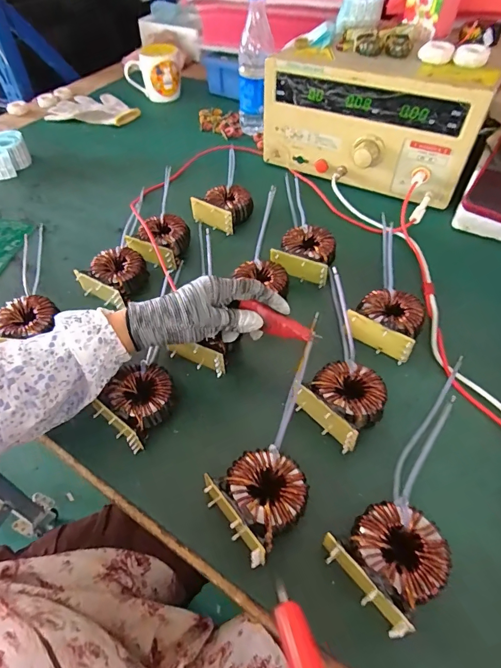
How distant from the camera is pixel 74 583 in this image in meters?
0.409

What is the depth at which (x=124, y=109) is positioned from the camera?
2.924ft

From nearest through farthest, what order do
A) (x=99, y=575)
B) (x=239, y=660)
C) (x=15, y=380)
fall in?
(x=15, y=380), (x=239, y=660), (x=99, y=575)

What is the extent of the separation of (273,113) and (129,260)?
0.373 metres

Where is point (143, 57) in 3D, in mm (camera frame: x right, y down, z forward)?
(-241, -618, 903)

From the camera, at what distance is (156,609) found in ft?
1.361

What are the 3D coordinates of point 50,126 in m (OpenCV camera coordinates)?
(-0.435, -0.450, 0.862)

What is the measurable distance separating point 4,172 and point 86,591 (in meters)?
0.690

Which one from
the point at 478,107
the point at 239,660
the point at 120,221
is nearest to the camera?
the point at 239,660

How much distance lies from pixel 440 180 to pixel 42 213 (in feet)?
2.022

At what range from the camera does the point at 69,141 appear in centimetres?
80.1

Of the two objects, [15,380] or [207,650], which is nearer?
[15,380]

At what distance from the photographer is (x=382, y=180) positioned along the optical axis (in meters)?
0.654

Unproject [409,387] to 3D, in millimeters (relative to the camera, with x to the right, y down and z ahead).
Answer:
(167, 57, 441)

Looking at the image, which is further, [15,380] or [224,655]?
[224,655]

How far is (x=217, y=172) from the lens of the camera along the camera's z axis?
742 mm

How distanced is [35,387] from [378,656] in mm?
351

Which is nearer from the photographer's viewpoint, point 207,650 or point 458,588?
point 458,588

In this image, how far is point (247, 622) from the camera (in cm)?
41.8

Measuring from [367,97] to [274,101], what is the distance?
152 mm

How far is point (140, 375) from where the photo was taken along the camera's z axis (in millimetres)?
414

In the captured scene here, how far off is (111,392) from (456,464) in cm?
33.3

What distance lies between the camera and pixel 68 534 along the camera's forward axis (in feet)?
1.465
